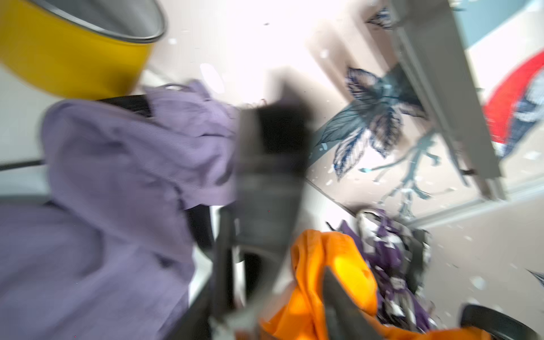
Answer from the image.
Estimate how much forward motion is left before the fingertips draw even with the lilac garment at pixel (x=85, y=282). Approximately 4.4 cm.
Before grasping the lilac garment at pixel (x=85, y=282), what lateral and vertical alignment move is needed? Adjust 16.1 cm left and 7.2 cm down.
